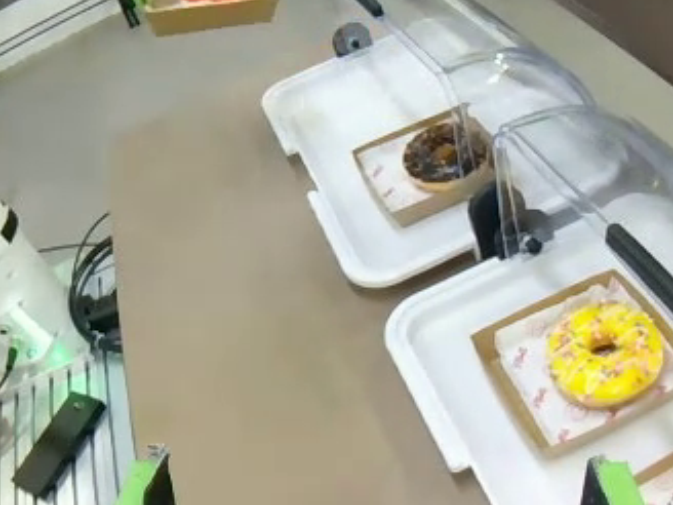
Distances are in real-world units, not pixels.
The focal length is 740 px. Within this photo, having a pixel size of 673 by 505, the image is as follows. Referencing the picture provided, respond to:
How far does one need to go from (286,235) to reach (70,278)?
0.464 m

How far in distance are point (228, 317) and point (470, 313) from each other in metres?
0.257

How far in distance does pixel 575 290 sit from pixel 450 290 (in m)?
0.112

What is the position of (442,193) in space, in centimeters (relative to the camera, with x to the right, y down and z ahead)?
(10.9, -6.0, 75.9)

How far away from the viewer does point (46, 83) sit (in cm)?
373.3

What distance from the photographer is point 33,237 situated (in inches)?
103.29

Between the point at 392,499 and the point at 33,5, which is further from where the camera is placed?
the point at 33,5

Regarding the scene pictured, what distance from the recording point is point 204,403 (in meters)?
0.687

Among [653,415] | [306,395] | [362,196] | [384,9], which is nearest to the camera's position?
[653,415]

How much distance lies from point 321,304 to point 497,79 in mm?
278

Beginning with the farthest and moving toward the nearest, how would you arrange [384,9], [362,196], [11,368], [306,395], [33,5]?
[33,5]
[11,368]
[362,196]
[384,9]
[306,395]

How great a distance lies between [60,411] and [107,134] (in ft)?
7.617

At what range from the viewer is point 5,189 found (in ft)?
9.797

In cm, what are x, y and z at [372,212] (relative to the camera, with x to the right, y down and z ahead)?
(3.8, -4.3, 79.0)

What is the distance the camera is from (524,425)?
0.554 meters

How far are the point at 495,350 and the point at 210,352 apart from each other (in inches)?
11.39

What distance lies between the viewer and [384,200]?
0.794 m

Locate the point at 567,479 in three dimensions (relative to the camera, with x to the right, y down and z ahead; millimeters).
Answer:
(170, 167, 513)

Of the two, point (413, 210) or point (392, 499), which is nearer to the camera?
point (392, 499)

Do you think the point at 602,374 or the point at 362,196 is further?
the point at 362,196

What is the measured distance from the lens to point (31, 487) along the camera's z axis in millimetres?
842

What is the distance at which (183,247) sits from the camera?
86.7 centimetres

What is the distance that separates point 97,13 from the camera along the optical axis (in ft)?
13.641
